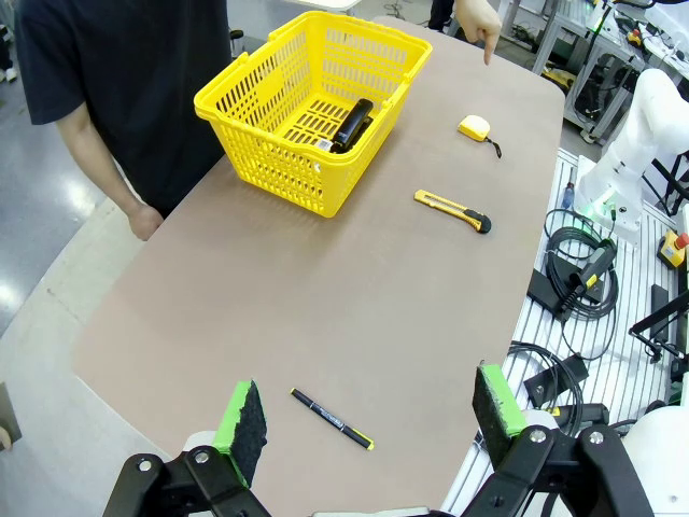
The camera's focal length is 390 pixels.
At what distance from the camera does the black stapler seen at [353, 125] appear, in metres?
0.680 m
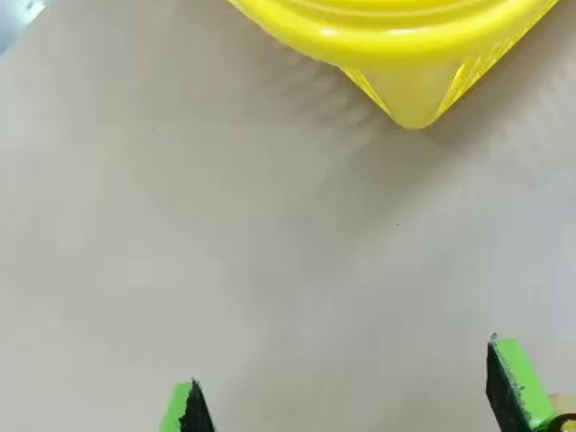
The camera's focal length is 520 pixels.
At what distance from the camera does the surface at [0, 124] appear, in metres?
0.311 m
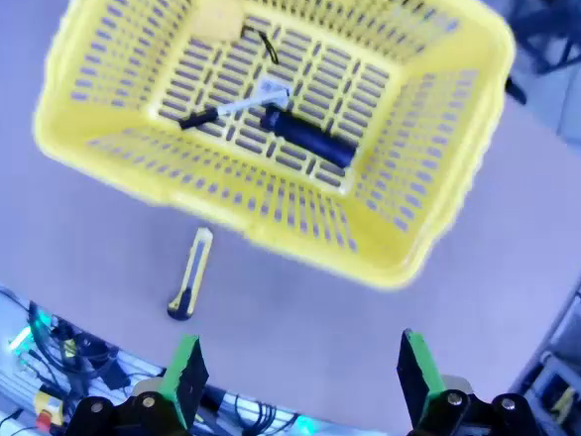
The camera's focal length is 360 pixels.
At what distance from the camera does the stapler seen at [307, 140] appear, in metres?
0.392 m
